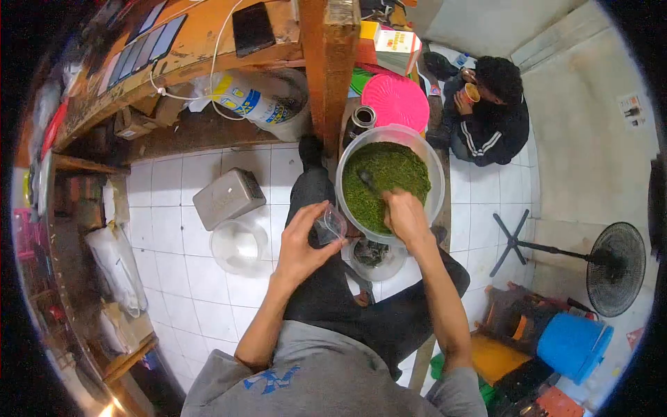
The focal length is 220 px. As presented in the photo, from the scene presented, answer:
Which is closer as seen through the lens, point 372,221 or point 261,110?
point 372,221

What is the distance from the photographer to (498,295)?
49.61 inches

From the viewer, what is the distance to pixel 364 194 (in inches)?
19.89

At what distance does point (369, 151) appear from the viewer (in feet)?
1.709

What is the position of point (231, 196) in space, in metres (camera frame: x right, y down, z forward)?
(-0.472, -0.048, 0.849)

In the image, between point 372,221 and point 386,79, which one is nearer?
point 372,221

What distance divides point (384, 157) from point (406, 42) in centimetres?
39.1

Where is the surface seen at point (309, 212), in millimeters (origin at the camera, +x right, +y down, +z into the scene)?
(-50, 9, 358)

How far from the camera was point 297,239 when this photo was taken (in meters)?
0.331

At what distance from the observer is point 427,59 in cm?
112.5

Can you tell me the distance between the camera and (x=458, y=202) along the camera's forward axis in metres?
1.191

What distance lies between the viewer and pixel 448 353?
319mm

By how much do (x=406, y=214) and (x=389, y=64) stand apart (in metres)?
0.533

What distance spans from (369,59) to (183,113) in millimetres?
975

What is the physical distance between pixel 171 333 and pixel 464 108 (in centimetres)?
224.4

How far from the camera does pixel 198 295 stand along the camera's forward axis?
3.313 ft

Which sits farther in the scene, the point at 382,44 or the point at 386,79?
the point at 386,79

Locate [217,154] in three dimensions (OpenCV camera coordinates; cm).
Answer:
(-68.0, -29.6, 102.9)

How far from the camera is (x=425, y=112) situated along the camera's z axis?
65.0 centimetres

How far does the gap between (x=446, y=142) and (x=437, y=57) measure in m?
0.633

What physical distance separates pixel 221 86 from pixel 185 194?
88.7cm
